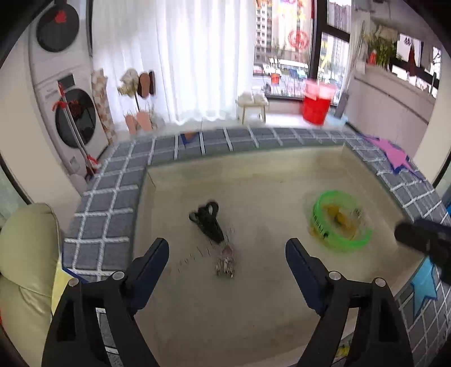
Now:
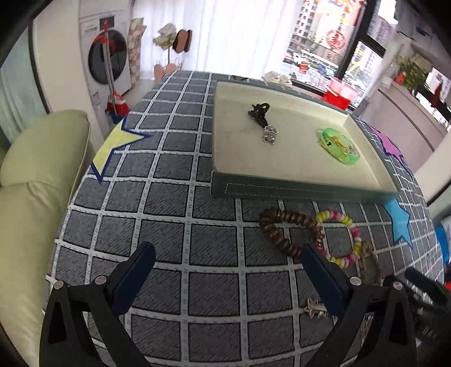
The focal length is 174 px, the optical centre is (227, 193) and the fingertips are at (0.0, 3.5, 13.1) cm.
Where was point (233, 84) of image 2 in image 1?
[170, 165]
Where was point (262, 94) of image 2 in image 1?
[215, 168]
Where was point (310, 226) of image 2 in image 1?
out of view
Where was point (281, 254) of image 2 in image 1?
out of view
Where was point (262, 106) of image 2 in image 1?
[207, 208]
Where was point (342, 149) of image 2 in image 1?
[347, 233]
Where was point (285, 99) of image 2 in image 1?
[250, 162]
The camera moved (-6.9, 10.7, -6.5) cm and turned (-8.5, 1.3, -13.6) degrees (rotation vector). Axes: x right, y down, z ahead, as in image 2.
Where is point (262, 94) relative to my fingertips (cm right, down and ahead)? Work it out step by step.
Same point in image 1: (215, 168)
Lens distortion: too large to triangulate
Estimated depth: about 26.4 cm
Right of the camera: about 6.1 cm
Down from the camera: about -17.1 cm
Offset = (right, down, depth) - fingertips = (6.1, -17.1, 26.4) - (0.0, 3.5, 13.1) = (6.1, -20.6, 13.3) cm
Between the fingers? no
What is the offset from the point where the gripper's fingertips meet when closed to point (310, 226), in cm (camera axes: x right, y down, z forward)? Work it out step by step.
Same point in image 1: out of view, so can't triangulate
Estimated depth: about 14.5 cm
Right of the camera: about 7.6 cm
Down from the camera: about 3.0 cm
Offset = (right, down, depth) - fingertips = (7.6, 3.0, 14.5) - (0.0, 3.5, 13.1) = (7.6, -0.5, 1.4) cm
Between the fingers? no
